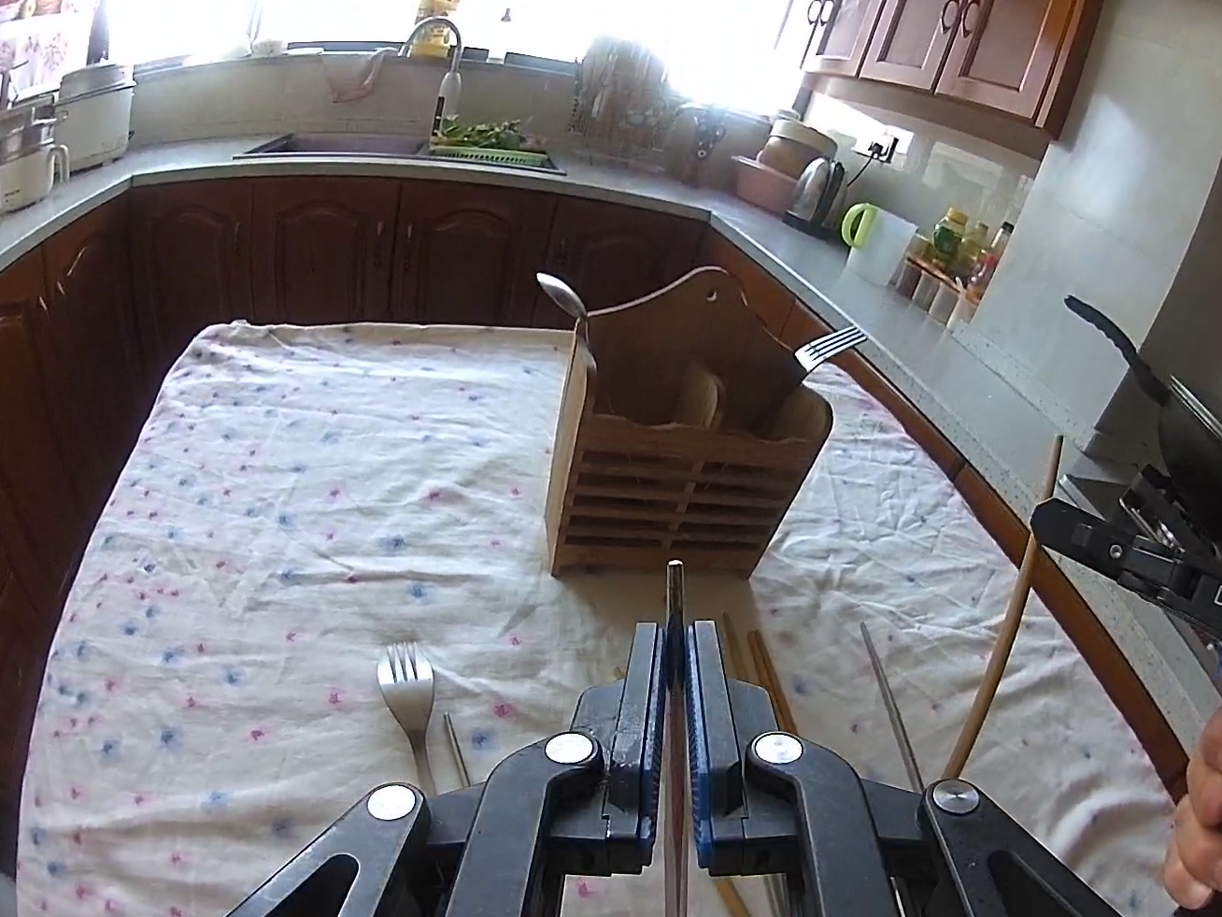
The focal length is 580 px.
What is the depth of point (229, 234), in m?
0.907
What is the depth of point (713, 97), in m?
1.393
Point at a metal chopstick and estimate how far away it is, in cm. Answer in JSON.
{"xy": [890, 709], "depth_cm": 33.5}
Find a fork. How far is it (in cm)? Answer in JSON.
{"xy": [827, 345], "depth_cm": 35.0}
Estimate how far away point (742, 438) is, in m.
0.314
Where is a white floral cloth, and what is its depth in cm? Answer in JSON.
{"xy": [322, 485], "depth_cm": 34.1}
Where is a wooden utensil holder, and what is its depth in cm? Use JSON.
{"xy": [686, 485], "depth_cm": 32.7}
